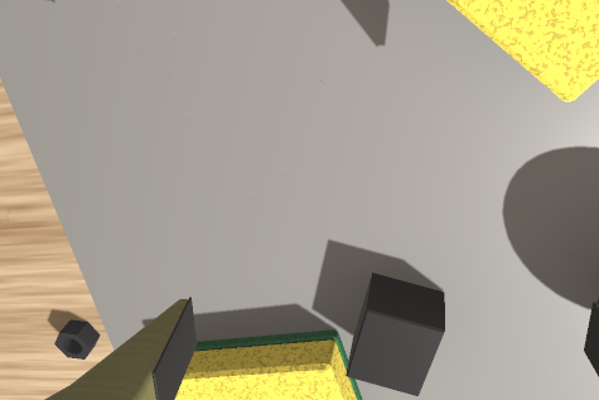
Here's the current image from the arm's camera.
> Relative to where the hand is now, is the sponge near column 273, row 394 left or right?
left
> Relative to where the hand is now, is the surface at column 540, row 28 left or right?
right
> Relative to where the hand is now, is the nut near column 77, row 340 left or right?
left
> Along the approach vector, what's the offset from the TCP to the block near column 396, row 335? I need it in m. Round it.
about 0.07 m
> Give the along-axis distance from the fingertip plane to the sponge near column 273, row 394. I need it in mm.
about 84 mm
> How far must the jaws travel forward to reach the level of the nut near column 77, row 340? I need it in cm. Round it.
about 12 cm
